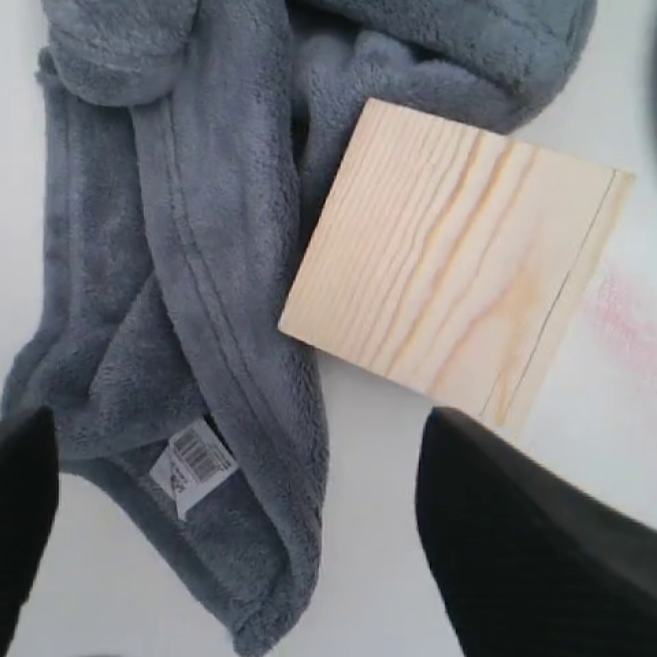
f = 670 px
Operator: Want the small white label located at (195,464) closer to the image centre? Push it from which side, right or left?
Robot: Left.
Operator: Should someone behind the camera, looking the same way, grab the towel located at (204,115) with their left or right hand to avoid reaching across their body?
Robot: Left.
